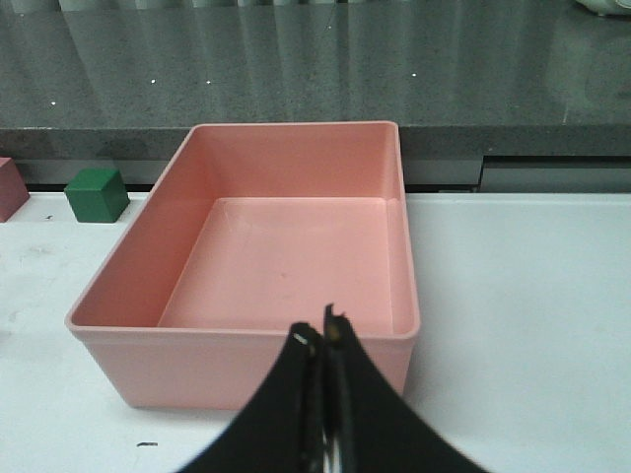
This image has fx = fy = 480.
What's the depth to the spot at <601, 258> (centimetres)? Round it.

50

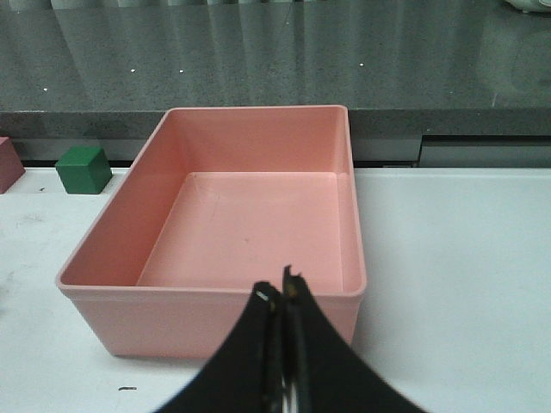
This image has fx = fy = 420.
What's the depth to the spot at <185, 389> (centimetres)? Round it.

7

